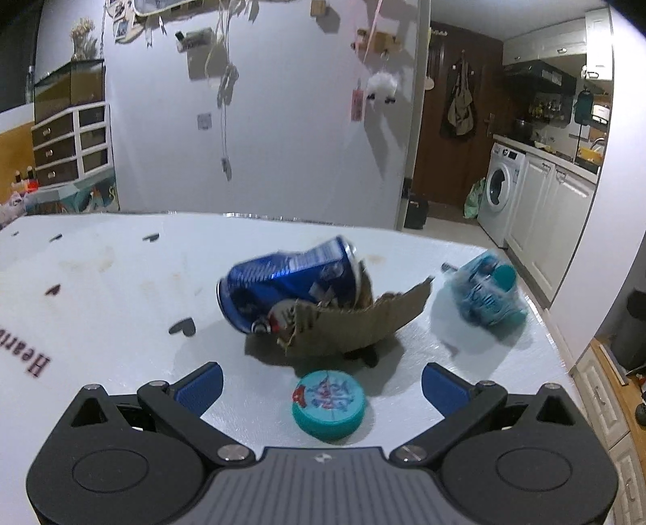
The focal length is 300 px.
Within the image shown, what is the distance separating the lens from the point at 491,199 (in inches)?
88.73

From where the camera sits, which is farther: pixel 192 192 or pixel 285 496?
pixel 192 192

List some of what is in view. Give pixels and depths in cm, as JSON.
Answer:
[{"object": "blue can", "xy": [283, 283], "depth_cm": 20.3}, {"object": "white tabletop", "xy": [101, 291], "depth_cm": 28.8}]

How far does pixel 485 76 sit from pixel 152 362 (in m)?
3.29

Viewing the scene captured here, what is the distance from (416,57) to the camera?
0.64 meters

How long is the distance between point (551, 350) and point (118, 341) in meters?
0.43

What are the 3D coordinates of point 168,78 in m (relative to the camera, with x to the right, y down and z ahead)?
(-0.532, -0.752, 0.740)

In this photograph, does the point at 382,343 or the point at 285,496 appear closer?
the point at 285,496

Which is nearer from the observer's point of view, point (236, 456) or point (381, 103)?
point (236, 456)

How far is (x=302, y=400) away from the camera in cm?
18.4

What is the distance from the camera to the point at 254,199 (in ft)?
3.23

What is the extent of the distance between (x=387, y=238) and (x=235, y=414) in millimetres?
318

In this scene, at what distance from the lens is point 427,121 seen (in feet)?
7.82

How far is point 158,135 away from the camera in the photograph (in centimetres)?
87.2

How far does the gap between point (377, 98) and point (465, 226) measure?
2160 millimetres

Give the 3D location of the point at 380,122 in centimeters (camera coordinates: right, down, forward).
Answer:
(17.3, -50.9, 77.6)

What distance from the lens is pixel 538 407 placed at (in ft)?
0.23

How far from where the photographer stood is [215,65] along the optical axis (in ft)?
2.34
